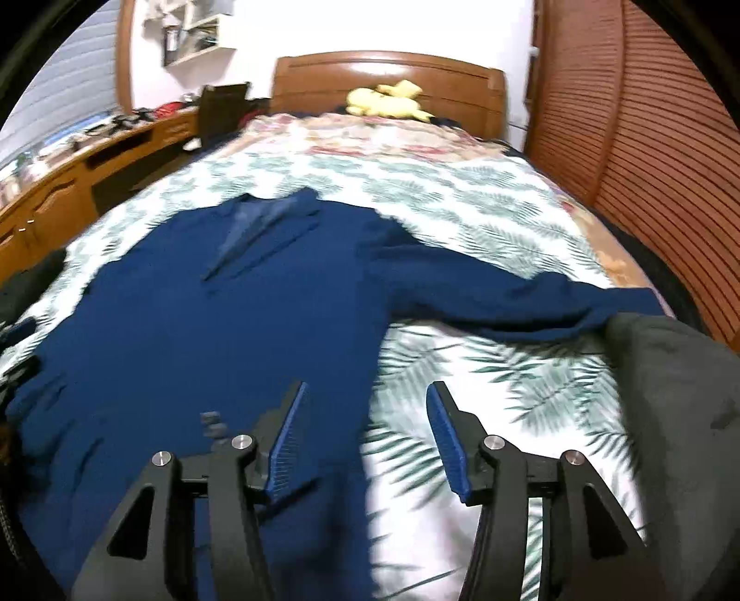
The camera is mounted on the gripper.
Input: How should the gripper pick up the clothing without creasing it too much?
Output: Pinch gently and lift slowly.
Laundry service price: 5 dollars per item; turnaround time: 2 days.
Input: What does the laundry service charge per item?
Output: The laundry service charges 5 dollars per item.
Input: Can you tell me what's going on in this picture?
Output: A robot gripper with two blue-padded fingers is held over a bed in a bedroom, where a dark blue garment is spread out on leaf-patterned bedding.
Input: is point x=278, y=174 more distant from the lens than the spot at x=509, y=384
Output: Yes
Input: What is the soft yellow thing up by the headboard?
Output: It looks like a yellow plush toy.
Input: the depth at the outstretched sleeve at x=509, y=296 in inches? Leave out the unit.
Output: 12.1
